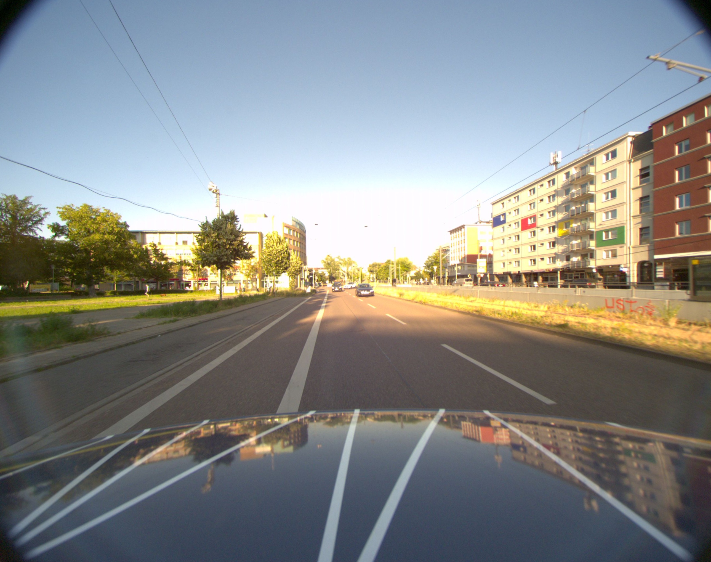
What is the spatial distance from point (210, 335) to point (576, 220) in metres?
54.1

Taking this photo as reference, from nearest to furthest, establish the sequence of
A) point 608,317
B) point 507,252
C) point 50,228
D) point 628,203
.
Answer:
point 608,317 → point 628,203 → point 50,228 → point 507,252

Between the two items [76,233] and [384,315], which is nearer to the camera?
[384,315]

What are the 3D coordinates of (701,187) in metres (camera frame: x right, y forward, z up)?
(37.16, 26.87, 10.04)

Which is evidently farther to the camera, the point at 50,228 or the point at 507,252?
the point at 507,252

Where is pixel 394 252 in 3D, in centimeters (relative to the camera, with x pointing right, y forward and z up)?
(643, 4145, 472)

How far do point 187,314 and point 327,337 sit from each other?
7964 mm

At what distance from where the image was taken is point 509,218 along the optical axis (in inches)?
2237

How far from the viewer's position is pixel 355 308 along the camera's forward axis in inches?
611

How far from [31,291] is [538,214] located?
81078 mm

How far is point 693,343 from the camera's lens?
544cm

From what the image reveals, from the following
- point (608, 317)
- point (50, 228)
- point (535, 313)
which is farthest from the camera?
point (50, 228)

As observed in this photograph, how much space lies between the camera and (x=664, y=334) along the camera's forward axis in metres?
6.37

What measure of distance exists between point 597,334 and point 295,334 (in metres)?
8.64

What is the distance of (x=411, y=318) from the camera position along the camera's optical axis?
1097 cm

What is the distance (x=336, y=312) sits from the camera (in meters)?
14.0

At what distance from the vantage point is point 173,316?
1152cm

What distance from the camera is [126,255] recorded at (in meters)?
43.6

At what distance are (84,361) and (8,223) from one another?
50895 mm

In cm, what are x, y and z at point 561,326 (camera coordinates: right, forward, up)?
(631, 765, -140)

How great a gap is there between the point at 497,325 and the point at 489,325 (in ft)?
0.89

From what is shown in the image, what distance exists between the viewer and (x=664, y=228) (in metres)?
29.8

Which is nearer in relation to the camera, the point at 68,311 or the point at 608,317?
the point at 608,317
